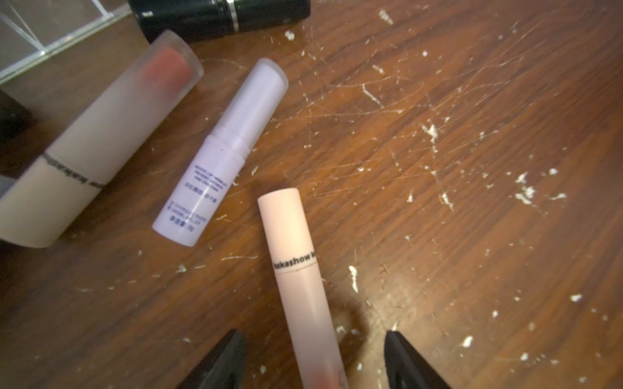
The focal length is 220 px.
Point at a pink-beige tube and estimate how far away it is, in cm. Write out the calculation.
Location: (290, 246)
Edge pixels: (280, 297), (323, 286)
Size in the image = sqrt((323 - 280)**2 + (297 - 286)**2) = 44 px
True size ~ 1.8 cm
Depth = focal length * true size / size in the image = 220 * 1.8 / 44 = 9.0 cm
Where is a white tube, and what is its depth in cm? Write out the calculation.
Location: (198, 195)
Edge pixels: (170, 239), (277, 65)
Size in the image = sqrt((277 - 170)**2 + (239 - 65)**2) = 204 px
True size ~ 8.3 cm
Depth = focal length * true size / size in the image = 220 * 8.3 / 204 = 9.0 cm
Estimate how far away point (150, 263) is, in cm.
9.7
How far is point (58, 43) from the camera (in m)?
0.10
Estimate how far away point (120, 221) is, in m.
0.10
